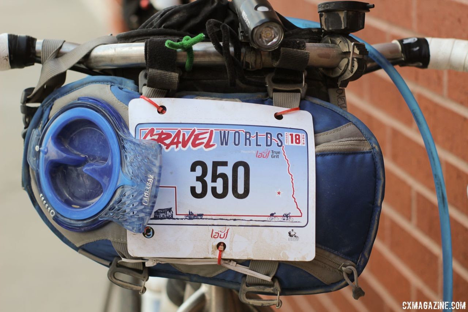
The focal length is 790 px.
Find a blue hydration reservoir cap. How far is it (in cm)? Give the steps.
Location: (95, 168)
Edges: (47, 123), (148, 219)
Apparent span = √((148 - 47)² + (219 - 123)²) = 139 px
True span ≈ 14.4 cm
Depth = focal length × true span / apparent span = 790 × 14.4 / 139 = 81.8 cm
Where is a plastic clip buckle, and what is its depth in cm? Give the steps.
Location: (26, 110)
Edges: (23, 138), (28, 87)
Apparent span = √((28 - 23)² + (138 - 87)²) = 51 px
True span ≈ 5.9 cm
Depth = focal length × true span / apparent span = 790 × 5.9 / 51 = 91.4 cm
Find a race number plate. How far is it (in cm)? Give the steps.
Location: (228, 181)
Edges: (130, 129), (314, 218)
Apparent span = √((314 - 130)² + (218 - 129)²) = 204 px
True span ≈ 20.8 cm
Depth = focal length × true span / apparent span = 790 × 20.8 / 204 = 80.5 cm
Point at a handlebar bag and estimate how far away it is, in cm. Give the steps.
Location: (334, 194)
Edges: (22, 166), (379, 213)
Apparent span = √((379 - 22)² + (213 - 166)²) = 360 px
True span ≈ 38.0 cm
Depth = focal length × true span / apparent span = 790 × 38.0 / 360 = 83.4 cm
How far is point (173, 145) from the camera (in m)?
0.802
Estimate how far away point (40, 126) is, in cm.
85.9
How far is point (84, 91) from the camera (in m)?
0.844
